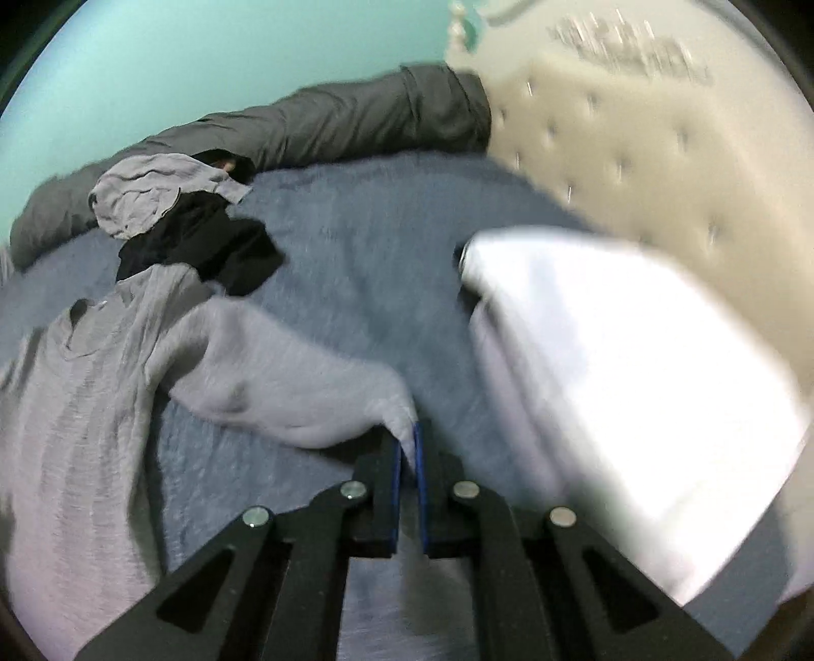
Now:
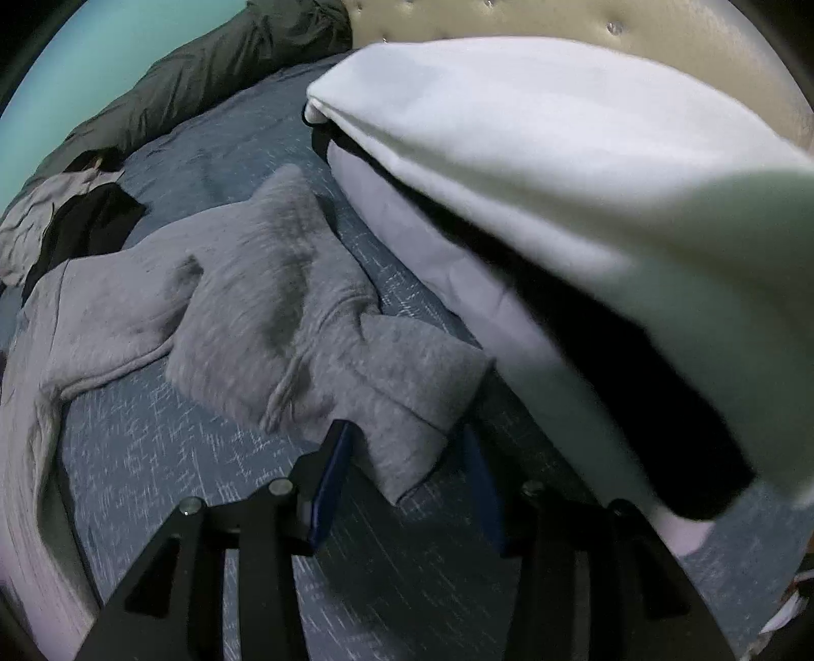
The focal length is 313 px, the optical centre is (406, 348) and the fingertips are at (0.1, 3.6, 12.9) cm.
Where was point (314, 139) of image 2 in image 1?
[460, 290]
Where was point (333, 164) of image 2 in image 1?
[475, 328]
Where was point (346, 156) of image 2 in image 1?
[489, 339]
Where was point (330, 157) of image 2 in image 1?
[473, 321]
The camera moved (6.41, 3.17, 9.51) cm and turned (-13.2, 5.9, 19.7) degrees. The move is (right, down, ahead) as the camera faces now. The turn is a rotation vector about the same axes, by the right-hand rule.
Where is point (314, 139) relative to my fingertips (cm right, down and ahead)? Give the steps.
Same point in image 1: (460, 290)
Lens distortion: too large to triangulate
Depth by eye ≈ 21.3 cm
Right of the camera ≈ -7.8 cm
Down from the camera ≈ -17.7 cm
From the fingertips = (right, down, depth) - fingertips = (-7.8, -17.7, 21.3) - (0.1, 3.6, 12.9) = (-7.9, -21.3, 8.4) cm
If I closed now, would that point be between the fingertips? no
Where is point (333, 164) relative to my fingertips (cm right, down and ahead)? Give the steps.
Same point in image 1: (475, 328)
Lens distortion: too large to triangulate
Depth by eye ≈ 18.5 cm
Right of the camera ≈ -5.0 cm
Down from the camera ≈ -12.7 cm
From the fingertips = (right, down, depth) - fingertips = (-5.0, -12.7, 18.5) - (0.1, 3.6, 12.9) = (-5.1, -16.3, 5.6) cm
If I closed now, would that point be between the fingertips? no
